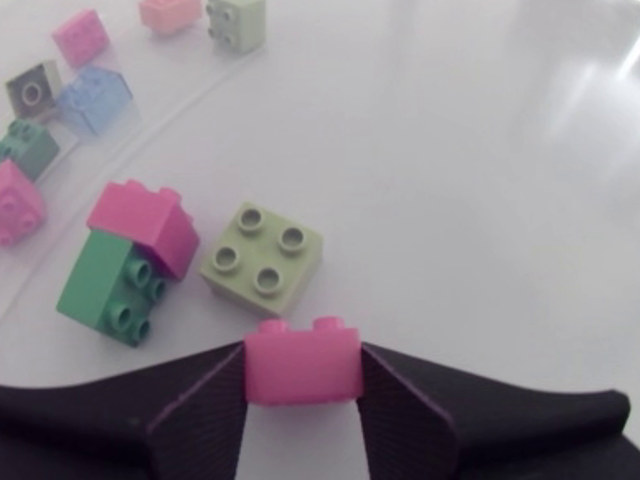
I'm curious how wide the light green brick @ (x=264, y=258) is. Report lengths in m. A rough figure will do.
0.03 metres
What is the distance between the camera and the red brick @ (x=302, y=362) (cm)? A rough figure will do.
9 centimetres
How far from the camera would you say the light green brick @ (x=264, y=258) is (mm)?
123 millimetres
